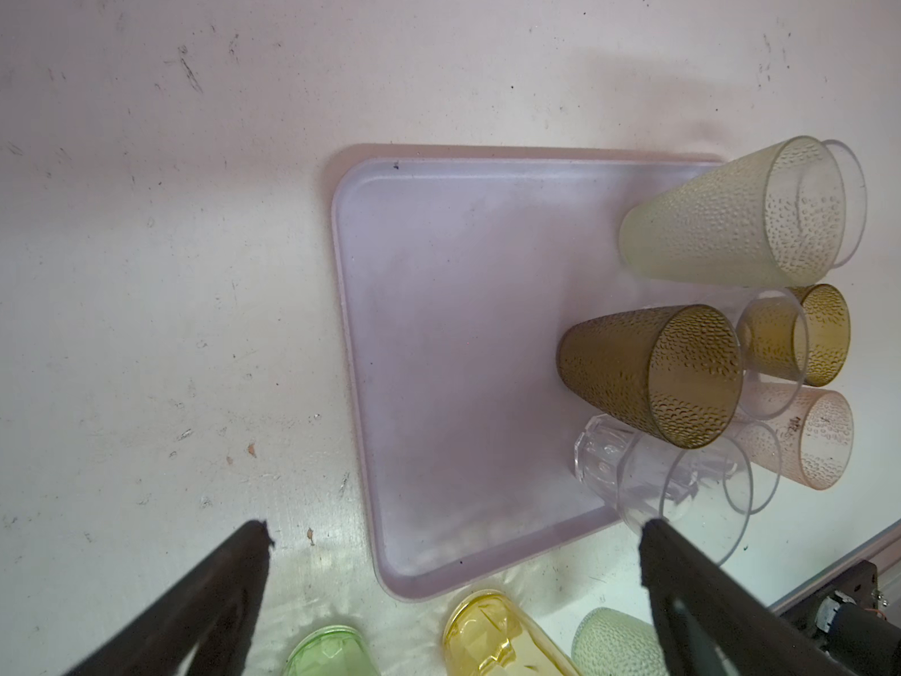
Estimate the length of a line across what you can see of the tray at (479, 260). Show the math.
True span ≈ 27.8 cm
Edge pixels: (518, 561), (522, 160)
Span in the image = √((522 − 518)² + (561 − 160)²) = 401 px
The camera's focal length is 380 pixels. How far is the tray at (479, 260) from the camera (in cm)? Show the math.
Depth = focal length × true span ÷ span in the image = 380 × 27.8 ÷ 401 = 26.3 cm
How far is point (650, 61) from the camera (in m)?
0.321
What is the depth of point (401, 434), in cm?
25.4
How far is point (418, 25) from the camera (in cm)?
24.9
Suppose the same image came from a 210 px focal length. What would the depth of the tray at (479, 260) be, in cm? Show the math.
Depth = focal length × true span ÷ span in the image = 210 × 27.8 ÷ 401 = 14.6 cm
